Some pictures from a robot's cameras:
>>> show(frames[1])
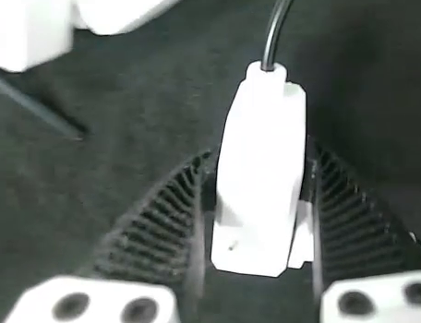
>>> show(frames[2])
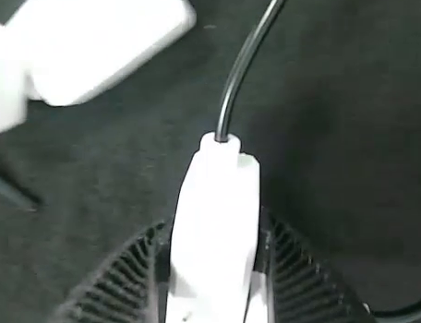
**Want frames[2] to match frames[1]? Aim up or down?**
down

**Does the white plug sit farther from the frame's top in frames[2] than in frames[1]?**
yes

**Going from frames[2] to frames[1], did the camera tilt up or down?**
down

